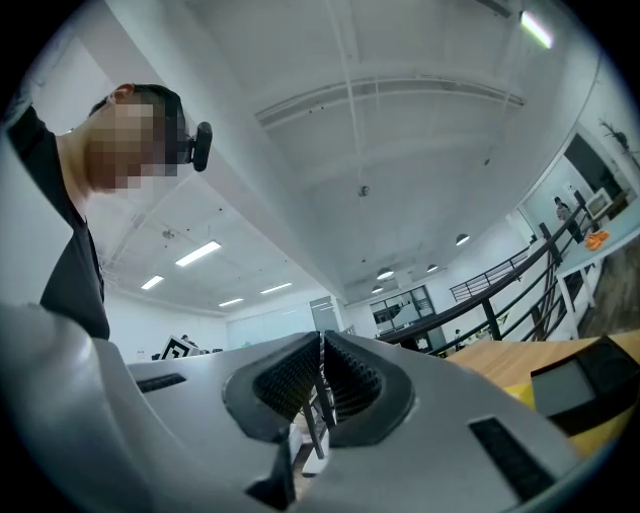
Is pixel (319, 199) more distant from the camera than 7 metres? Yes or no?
no
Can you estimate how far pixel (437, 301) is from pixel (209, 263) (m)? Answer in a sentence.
Pixel (209, 263) and pixel (437, 301) sit about 9.00 metres from each other.
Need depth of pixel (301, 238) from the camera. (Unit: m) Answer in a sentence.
The distance between the lens and pixel (301, 238) is 2.06 metres.
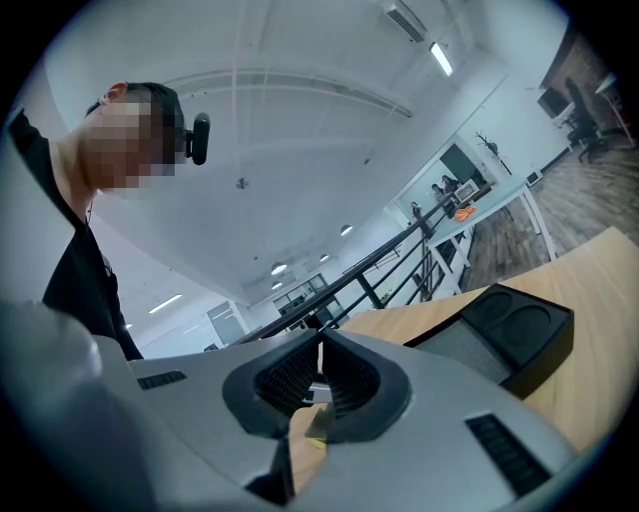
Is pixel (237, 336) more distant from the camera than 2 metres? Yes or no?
yes
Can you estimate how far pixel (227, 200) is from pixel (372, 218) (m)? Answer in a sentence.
Pixel (372, 218) and pixel (227, 200) sit about 5.33 metres from each other.
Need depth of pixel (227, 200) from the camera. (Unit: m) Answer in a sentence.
The distance between the lens and pixel (227, 200) is 2.76 metres.
